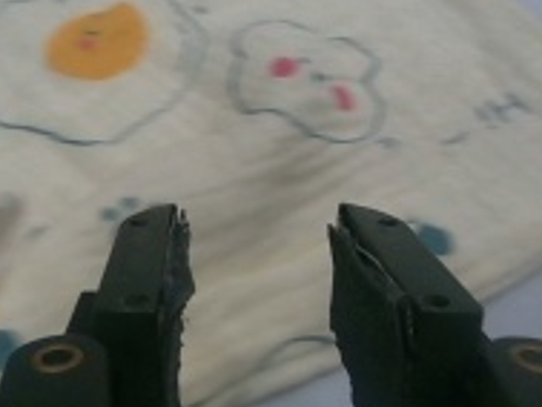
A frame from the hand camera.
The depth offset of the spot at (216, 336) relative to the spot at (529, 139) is -36 millimetres.
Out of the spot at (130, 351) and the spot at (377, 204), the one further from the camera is the spot at (377, 204).
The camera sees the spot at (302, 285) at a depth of 166 millimetres.
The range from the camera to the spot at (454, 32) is 213 millimetres.
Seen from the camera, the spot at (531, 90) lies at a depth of 201 millimetres.
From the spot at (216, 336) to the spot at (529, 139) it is 109 millimetres.
